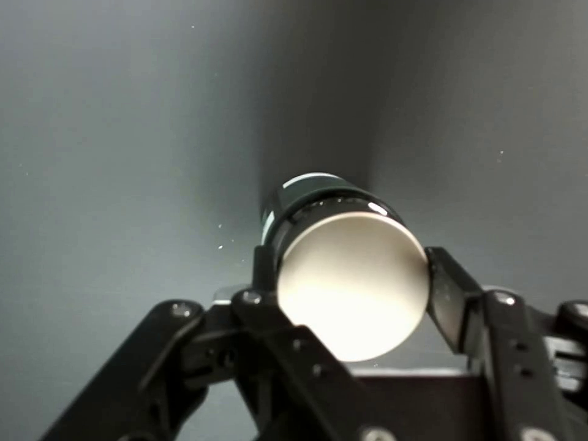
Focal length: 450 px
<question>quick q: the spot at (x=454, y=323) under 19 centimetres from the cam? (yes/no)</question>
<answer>Yes</answer>
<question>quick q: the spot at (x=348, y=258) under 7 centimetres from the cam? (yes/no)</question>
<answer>No</answer>
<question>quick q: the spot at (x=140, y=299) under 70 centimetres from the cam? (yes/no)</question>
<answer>Yes</answer>
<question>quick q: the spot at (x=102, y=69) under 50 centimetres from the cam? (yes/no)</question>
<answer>Yes</answer>
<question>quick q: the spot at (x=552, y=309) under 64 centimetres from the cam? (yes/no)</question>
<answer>Yes</answer>
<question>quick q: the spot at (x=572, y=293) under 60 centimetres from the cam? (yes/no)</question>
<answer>Yes</answer>
